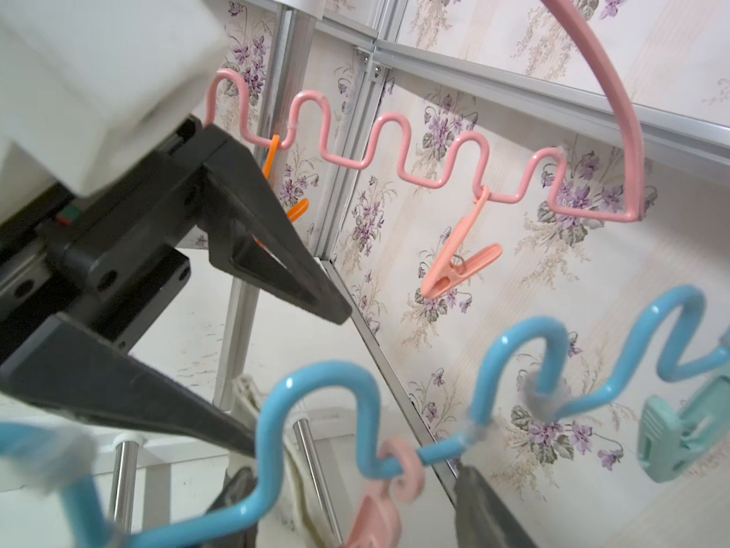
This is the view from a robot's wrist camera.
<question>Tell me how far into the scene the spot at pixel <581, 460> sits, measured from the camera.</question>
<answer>It's 37.2 cm away.</answer>
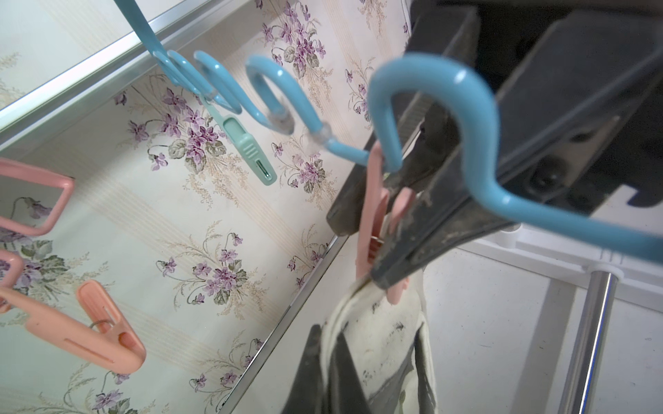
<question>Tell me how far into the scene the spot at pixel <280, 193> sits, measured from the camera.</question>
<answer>It's 42.1 cm away.</answer>
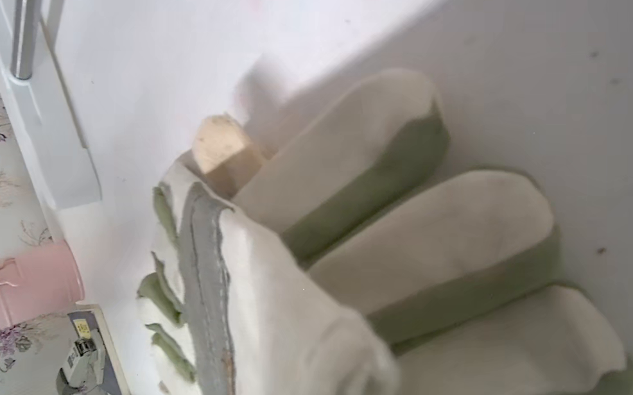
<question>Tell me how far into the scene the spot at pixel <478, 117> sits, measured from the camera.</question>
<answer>It's 11.8 cm away.</answer>
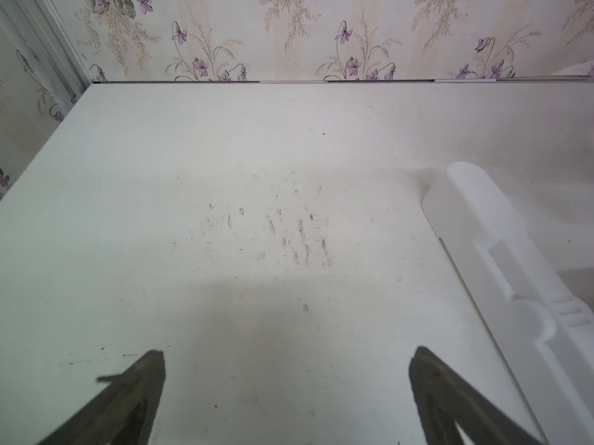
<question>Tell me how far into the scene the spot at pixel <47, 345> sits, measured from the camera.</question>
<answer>It's 15.8 cm away.</answer>
